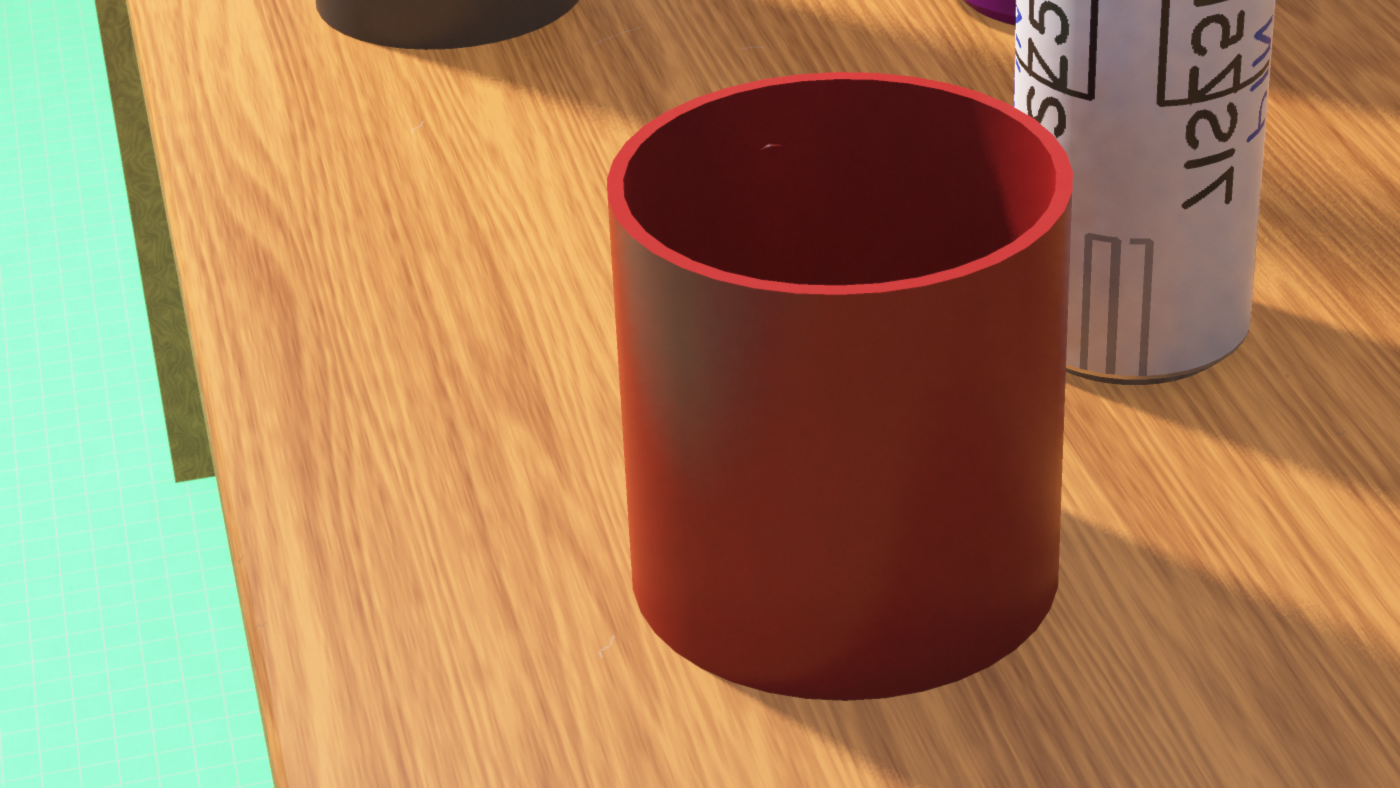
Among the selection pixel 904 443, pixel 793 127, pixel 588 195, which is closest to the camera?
pixel 904 443

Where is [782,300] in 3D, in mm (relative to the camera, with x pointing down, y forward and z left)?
(-16, 485, -14)

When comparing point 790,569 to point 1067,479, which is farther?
point 1067,479

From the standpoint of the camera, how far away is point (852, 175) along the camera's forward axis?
0.562m

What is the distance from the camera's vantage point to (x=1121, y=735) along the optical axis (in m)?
0.518

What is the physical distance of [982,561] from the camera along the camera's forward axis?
522mm

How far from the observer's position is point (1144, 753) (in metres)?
0.514

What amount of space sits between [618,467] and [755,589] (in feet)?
0.277

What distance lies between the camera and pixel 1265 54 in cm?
58.5

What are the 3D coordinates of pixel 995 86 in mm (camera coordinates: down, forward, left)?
(-80, 740, -77)

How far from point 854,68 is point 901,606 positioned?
0.264 meters

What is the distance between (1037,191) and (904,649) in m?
0.089

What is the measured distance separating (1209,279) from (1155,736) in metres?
0.123

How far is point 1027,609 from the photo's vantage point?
539mm

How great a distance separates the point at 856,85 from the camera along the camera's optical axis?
551 millimetres

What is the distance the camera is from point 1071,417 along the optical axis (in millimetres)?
607

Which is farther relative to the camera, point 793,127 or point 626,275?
point 793,127

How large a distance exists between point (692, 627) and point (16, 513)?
4.187 ft

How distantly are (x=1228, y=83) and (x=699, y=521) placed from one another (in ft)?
0.490

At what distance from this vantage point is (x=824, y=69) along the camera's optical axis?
75.2 centimetres

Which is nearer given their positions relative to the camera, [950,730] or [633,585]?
[950,730]

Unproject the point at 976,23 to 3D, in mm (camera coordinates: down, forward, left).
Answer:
(-100, 772, -75)

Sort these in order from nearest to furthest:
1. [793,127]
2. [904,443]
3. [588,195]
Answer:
[904,443]
[793,127]
[588,195]
